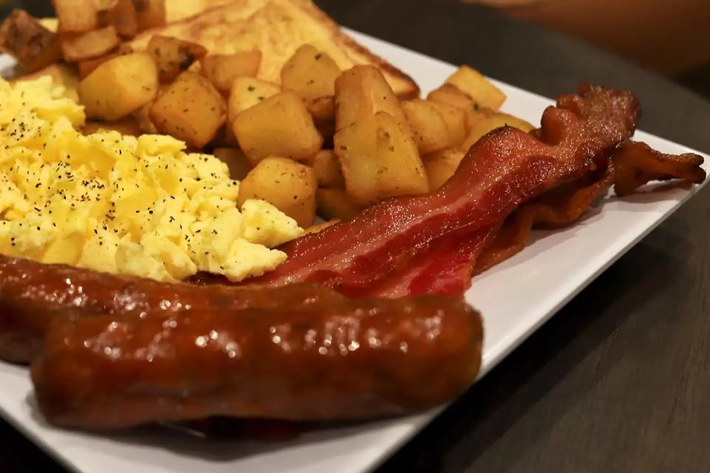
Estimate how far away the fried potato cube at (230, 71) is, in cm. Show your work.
Opposite edges: (201, 73), (259, 66)
True size ≈ 2.0 cm
Apparent size = √((259 - 201)² + (73 - 66)²) = 58 px
Focal length ≈ 1180 px
Depth = focal length × true size / apparent size = 1180 × 2.0 / 58 = 40.7 cm
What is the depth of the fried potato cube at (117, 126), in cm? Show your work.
Opposite edges: (80, 128), (142, 131)
True size ≈ 2.1 cm
Apparent size = √((142 - 80)² + (131 - 128)²) = 62 px
Depth = focal length × true size / apparent size = 1180 × 2.1 / 62 = 40.0 cm
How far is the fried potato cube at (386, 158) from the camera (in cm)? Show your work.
Opposite edges: (367, 116), (390, 197)
True size ≈ 2.5 cm
Apparent size = √((390 - 367)² + (197 - 116)²) = 84 px
Depth = focal length × true size / apparent size = 1180 × 2.5 / 84 = 35.1 cm
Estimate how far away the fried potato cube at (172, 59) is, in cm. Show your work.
Opposite edges: (160, 82), (204, 47)
True size ≈ 2.0 cm
Apparent size = √((204 - 160)² + (82 - 47)²) = 56 px
Depth = focal length × true size / apparent size = 1180 × 2.0 / 56 = 42.1 cm
